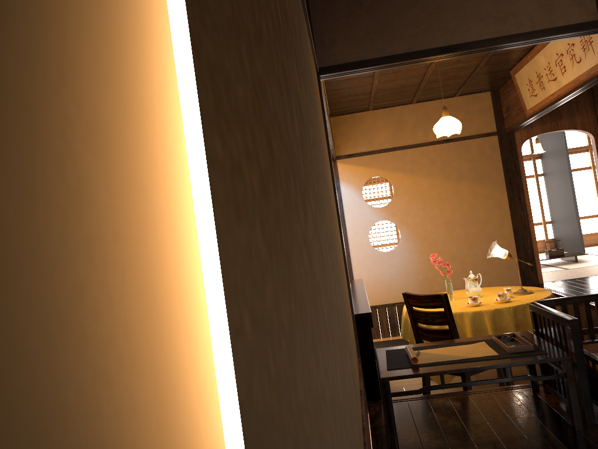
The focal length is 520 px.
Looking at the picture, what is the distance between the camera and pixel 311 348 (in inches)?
22.4

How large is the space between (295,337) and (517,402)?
9.14ft

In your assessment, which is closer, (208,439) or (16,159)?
(16,159)

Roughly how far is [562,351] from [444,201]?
452 centimetres

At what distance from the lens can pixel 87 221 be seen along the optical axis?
247 mm

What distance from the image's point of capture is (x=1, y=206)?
0.61 feet

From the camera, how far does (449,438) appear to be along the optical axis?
2471 mm

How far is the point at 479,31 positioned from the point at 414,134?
3.89 metres

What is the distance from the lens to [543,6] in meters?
3.04

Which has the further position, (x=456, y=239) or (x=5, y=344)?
(x=456, y=239)

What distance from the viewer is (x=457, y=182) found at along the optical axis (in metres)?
6.85

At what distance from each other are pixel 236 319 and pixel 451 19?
322cm

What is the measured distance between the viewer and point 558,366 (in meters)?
2.51

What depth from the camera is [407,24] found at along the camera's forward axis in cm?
311

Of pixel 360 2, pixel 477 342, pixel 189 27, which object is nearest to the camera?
pixel 189 27

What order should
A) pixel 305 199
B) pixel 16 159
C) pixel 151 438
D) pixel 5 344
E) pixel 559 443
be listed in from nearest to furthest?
pixel 5 344 < pixel 16 159 < pixel 151 438 < pixel 305 199 < pixel 559 443

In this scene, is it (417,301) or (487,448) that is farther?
(417,301)

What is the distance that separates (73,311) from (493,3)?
3355mm

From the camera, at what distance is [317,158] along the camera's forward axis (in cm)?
149

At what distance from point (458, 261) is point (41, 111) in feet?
22.9

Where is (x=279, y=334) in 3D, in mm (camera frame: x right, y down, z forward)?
(-14, 89, 369)

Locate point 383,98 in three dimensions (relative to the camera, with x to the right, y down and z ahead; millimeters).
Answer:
(1054, -1385, 6469)

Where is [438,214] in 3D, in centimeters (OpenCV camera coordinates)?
(185, 7, 686)
